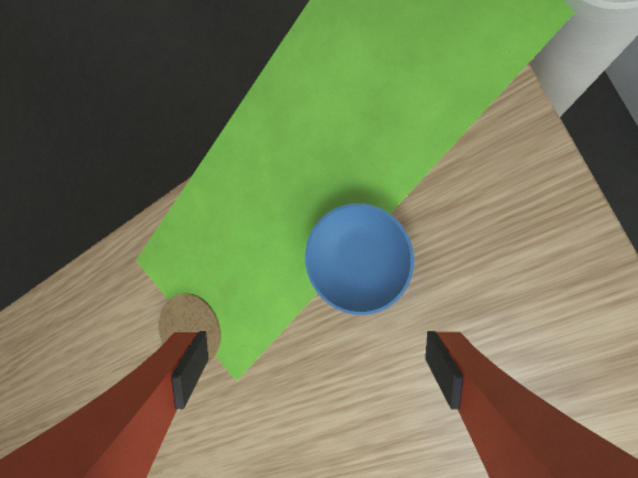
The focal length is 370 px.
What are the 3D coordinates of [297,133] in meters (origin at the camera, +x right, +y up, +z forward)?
(-0.023, 0.110, 0.391)

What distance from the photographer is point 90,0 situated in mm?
1428

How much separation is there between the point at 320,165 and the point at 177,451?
16.09 inches

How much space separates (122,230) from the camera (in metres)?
0.488

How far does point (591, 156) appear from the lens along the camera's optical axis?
888 mm

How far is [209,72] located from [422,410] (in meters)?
1.243

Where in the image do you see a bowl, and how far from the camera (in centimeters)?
[359, 258], 36.9 centimeters

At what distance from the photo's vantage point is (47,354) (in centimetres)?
55.7

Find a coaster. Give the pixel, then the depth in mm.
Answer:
(191,318), 448 mm

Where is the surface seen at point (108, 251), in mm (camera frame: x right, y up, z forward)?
(-287, -16, 499)

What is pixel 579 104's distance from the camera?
892 millimetres

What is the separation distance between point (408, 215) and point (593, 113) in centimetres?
80.8

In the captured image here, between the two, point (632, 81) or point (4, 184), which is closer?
point (632, 81)

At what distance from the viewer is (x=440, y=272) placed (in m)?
0.348

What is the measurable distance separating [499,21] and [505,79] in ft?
0.161

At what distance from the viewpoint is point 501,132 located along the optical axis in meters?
0.324

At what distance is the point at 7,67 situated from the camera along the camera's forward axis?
5.333 feet

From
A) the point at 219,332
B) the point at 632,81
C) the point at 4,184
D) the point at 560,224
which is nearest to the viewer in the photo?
the point at 560,224
